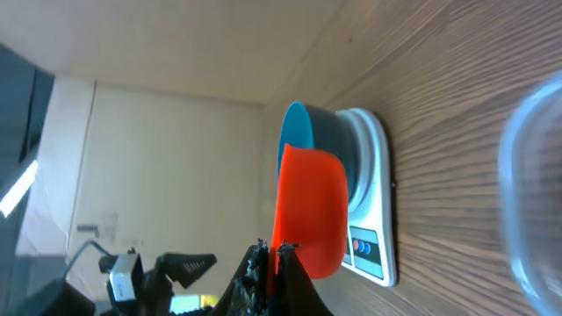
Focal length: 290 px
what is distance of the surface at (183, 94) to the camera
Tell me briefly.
106.2 centimetres.
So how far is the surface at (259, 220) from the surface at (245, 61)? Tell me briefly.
Around 63.7 centimetres, point to point.
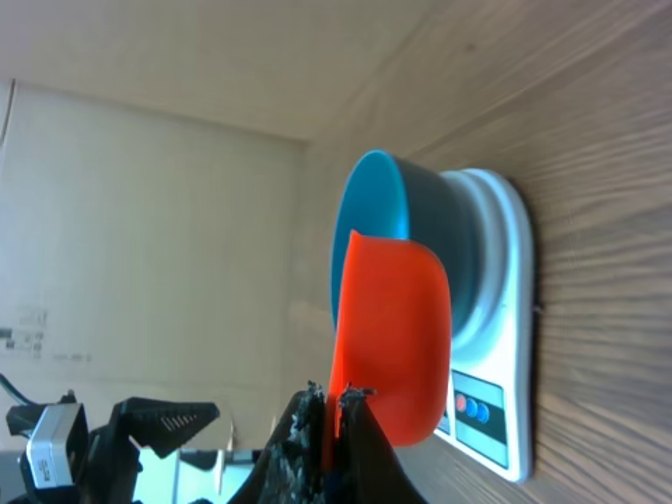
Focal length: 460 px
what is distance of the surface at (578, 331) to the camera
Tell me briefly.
27.1 centimetres.
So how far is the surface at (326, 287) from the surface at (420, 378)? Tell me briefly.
Around 69.4 centimetres, point to point.
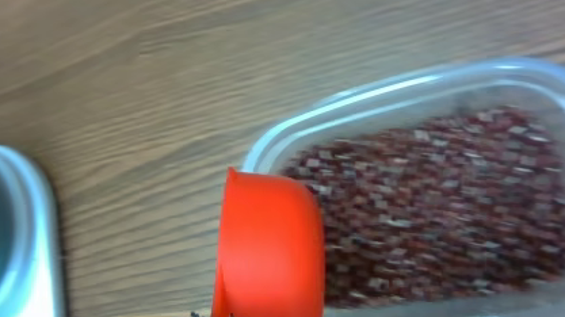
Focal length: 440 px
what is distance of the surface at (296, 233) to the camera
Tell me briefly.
12.3 centimetres.
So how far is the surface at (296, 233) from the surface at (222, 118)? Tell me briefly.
Around 20.2 centimetres, point to point.
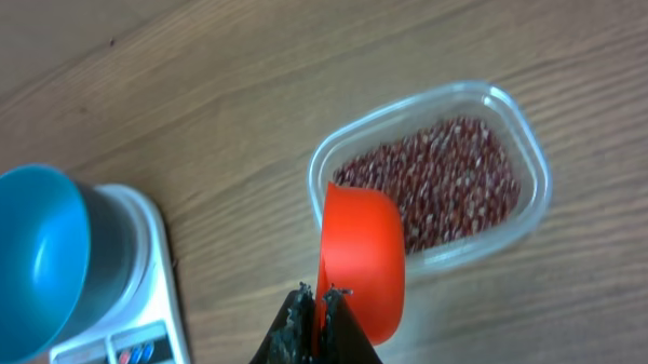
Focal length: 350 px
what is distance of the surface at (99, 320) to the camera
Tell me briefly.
32.6 centimetres.
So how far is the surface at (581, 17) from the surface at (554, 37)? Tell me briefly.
Around 2.7 centimetres, point to point.
